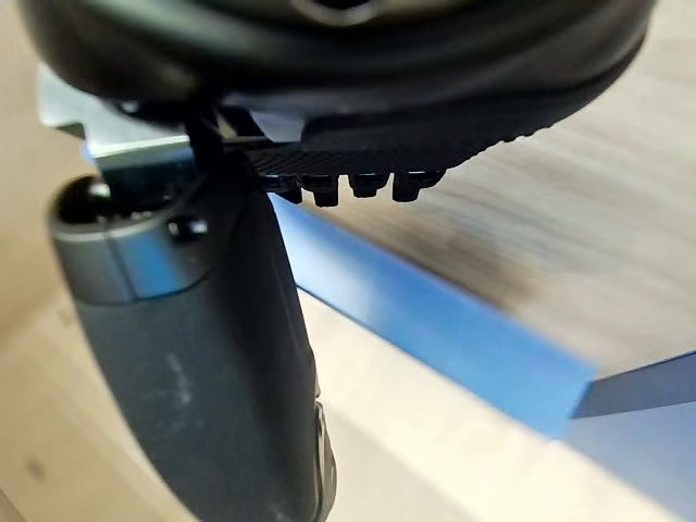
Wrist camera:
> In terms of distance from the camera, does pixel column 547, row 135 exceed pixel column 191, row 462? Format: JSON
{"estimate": true}
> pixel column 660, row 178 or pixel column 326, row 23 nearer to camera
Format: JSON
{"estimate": "pixel column 326, row 23"}
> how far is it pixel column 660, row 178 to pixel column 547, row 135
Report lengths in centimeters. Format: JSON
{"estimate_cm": 4.3}
